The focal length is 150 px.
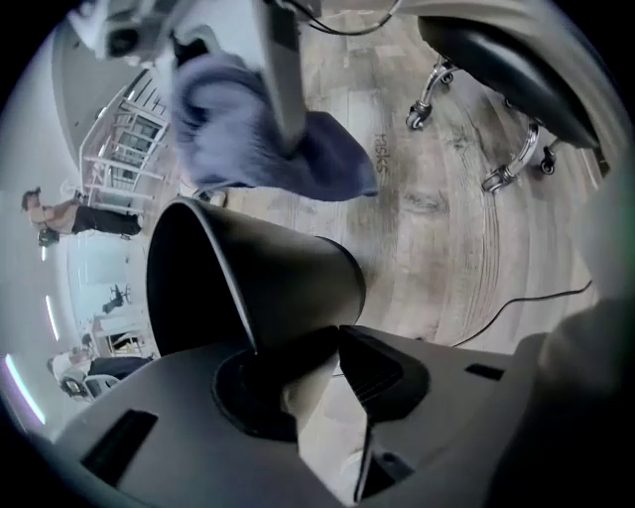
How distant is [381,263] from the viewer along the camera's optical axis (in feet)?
0.849

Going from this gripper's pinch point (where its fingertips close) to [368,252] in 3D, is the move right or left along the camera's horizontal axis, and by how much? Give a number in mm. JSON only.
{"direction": "right", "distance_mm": 86}

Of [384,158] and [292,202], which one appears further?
[292,202]

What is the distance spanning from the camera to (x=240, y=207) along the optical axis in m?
0.406

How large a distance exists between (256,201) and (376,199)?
0.306 metres

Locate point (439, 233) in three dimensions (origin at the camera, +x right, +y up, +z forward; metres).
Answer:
(0.213, 0.035, 0.220)

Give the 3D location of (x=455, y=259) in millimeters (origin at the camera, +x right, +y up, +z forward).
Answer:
(241, -11, 206)

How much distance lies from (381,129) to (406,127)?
55mm

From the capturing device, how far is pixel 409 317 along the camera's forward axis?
0.234m

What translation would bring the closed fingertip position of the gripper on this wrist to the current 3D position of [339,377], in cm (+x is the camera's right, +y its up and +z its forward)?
(4.1, -22.1, 16.2)

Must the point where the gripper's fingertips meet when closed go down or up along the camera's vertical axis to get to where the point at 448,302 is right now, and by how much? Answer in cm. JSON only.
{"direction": "down", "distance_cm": 3.3}

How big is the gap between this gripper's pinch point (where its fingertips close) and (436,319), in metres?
0.238

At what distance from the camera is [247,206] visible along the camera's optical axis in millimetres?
395

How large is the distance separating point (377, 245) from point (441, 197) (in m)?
0.151

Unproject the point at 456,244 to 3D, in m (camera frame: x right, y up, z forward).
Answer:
(0.244, 0.015, 0.206)

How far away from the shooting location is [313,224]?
12.40 inches

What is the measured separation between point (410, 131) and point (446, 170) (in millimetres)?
116

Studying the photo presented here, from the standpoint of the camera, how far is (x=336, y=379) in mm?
275

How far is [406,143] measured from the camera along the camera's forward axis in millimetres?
240

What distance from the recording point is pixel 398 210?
0.249 metres

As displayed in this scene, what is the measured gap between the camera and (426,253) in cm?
22.8

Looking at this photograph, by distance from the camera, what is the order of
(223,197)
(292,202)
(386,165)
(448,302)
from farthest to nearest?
(223,197) → (292,202) → (386,165) → (448,302)

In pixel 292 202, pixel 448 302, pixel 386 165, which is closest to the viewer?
pixel 448 302

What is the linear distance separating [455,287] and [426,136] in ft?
1.002

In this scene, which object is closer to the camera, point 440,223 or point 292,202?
point 440,223

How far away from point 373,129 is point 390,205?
0.623ft

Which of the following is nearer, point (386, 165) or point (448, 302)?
point (448, 302)
